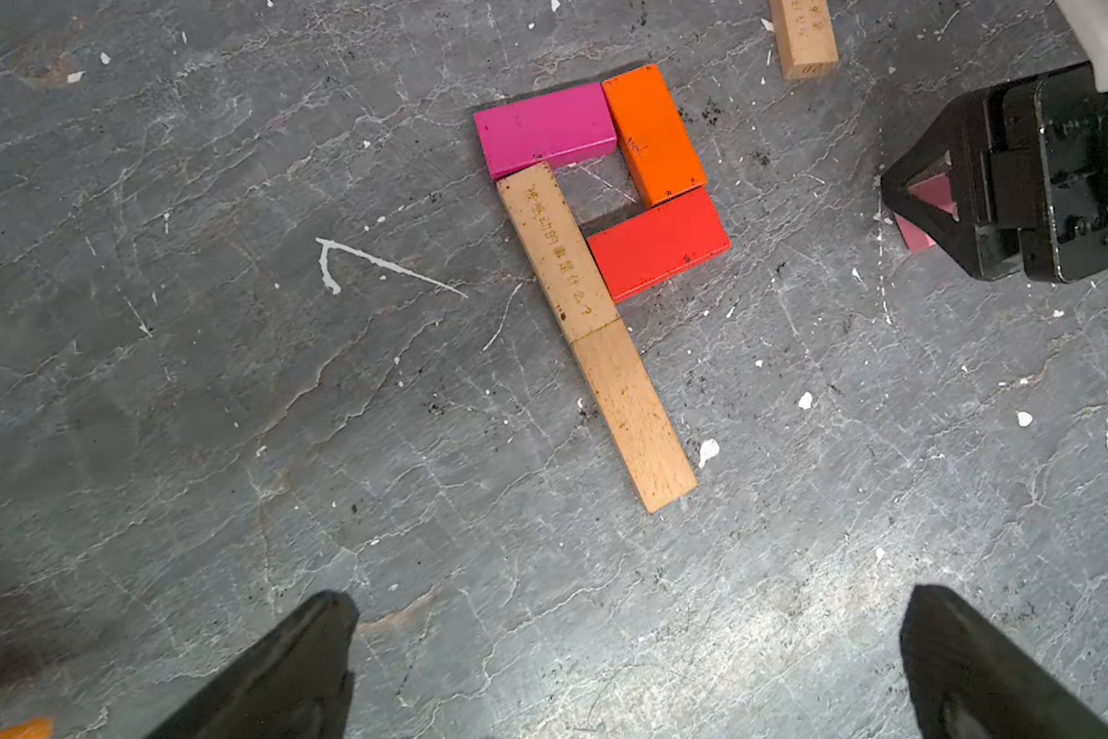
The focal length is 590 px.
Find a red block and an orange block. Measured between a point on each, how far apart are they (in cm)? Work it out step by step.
Red block: pixel (677, 235), depth ≈ 27.0 cm
Orange block: pixel (665, 169), depth ≈ 27.4 cm
Gap in the image plane ≈ 3.0 cm
Depth gap = 27.4 - 27.0 = 0.4 cm
Straight-line distance = √(gap in the image plane² + depth gap²) = √(3.0² + 0.4²) = 3.0 cm
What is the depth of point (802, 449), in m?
0.28
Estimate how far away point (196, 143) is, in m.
0.26
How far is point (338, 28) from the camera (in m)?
0.28
